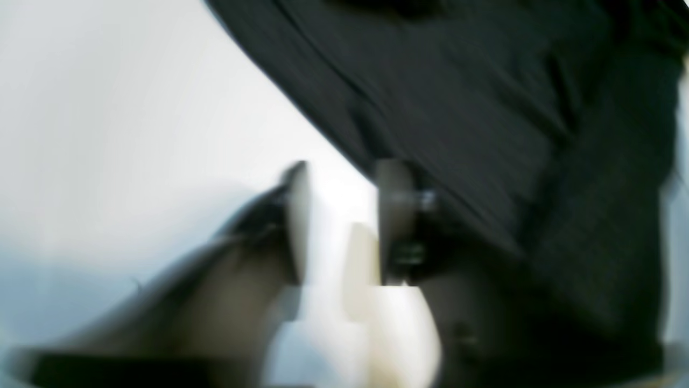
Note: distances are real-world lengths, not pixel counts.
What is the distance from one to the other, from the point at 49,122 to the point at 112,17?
66mm

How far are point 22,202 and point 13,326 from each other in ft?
0.179

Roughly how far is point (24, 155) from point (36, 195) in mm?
21

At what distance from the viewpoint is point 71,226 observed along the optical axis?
5.21 inches

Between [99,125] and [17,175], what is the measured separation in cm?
4.2

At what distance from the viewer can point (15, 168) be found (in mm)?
134

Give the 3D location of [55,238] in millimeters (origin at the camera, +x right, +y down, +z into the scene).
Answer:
(-134, 19, 131)

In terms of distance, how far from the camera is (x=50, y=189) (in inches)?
5.31

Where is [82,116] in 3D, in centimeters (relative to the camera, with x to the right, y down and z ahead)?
(-13.4, -4.0, 14.3)

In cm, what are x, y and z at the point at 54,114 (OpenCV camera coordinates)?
(-14.6, -4.1, 14.2)

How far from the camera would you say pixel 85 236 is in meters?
0.132

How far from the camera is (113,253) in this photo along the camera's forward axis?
0.433ft

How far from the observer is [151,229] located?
0.136 meters

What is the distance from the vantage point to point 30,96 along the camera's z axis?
0.465 feet

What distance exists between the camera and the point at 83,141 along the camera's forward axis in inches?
5.56

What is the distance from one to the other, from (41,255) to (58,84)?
8.5cm

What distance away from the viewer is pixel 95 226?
0.438 ft
